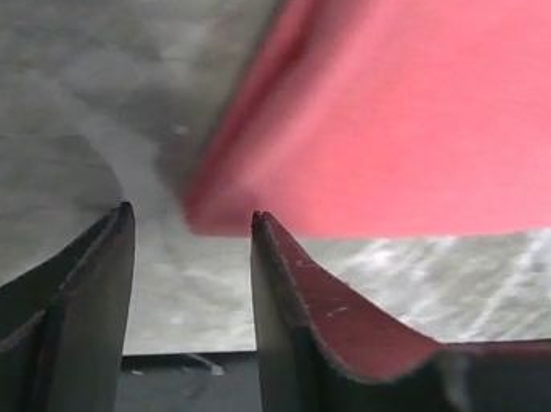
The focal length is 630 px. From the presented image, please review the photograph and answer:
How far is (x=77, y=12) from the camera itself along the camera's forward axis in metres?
0.110

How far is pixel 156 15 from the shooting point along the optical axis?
0.392ft

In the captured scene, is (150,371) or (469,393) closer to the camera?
(469,393)

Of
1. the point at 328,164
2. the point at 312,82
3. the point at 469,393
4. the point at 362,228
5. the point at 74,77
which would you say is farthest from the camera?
the point at 362,228

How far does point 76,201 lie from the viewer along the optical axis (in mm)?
142

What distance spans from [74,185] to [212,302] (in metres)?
0.073

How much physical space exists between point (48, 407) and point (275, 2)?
9.2cm

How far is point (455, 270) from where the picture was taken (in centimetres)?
27.0

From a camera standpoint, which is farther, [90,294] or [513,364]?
[90,294]

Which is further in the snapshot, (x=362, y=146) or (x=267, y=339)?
(x=362, y=146)

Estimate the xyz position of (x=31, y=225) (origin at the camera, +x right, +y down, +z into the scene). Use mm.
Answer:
(-56, 4, 140)

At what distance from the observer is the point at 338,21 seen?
13.5 centimetres

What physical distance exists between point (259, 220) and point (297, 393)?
0.236 feet

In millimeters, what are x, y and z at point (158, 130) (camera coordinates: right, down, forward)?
(-27, -17, 140)

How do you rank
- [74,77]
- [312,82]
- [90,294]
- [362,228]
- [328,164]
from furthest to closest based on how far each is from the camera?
[362,228] → [328,164] → [312,82] → [74,77] → [90,294]

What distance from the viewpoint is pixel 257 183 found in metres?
0.159

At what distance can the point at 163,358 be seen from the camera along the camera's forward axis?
205 mm

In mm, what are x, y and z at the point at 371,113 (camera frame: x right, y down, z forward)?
(24, -24, 161)

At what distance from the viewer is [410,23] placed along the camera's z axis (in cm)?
14.4

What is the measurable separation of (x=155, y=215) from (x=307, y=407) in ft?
0.341

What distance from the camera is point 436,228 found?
0.217m

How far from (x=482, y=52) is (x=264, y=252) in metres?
0.087
